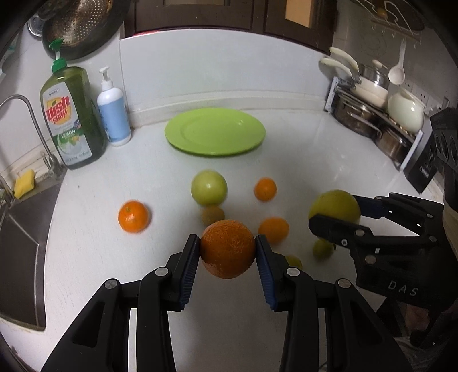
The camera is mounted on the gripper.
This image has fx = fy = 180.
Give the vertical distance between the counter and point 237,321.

Approximately 0.000 meters.

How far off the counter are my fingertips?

Approximately 0.074 meters.

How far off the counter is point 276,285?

Approximately 0.118 meters.

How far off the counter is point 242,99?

Approximately 0.037 meters.

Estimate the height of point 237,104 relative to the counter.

Approximately 0.021 meters.

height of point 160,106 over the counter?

Approximately 0.043 meters.

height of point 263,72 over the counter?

Approximately 0.124 meters.

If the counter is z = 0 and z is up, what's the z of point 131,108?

Approximately 0.055 meters.

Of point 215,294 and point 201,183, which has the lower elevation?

Point 215,294.

